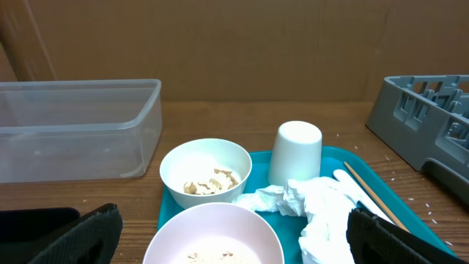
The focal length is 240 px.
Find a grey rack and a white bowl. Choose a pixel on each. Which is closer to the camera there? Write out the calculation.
Grey rack: pixel (418, 121), depth ≈ 38.1 cm
White bowl: pixel (217, 227), depth ≈ 25.3 cm
Compare the depths: 25.3 < 38.1
Answer: white bowl
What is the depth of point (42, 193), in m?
0.33
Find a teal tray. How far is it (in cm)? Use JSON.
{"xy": [289, 226], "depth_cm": 28.5}
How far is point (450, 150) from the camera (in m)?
0.33
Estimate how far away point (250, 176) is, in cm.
36.3
